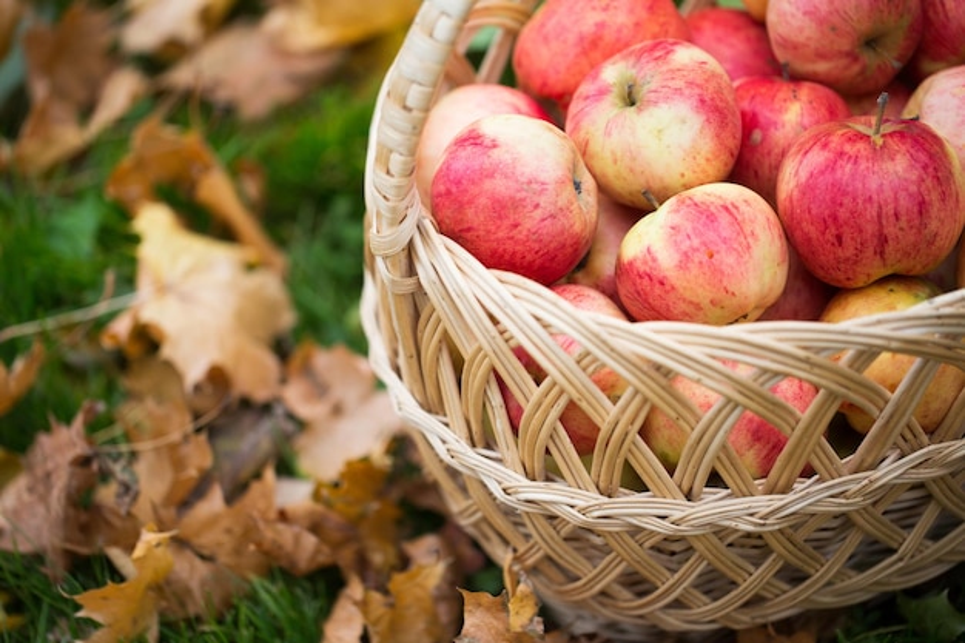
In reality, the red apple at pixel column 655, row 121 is 67 mm wide.
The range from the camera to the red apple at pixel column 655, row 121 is 624 mm.
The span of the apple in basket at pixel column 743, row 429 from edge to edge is 65 mm.
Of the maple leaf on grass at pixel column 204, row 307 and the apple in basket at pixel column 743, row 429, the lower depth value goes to the apple in basket.
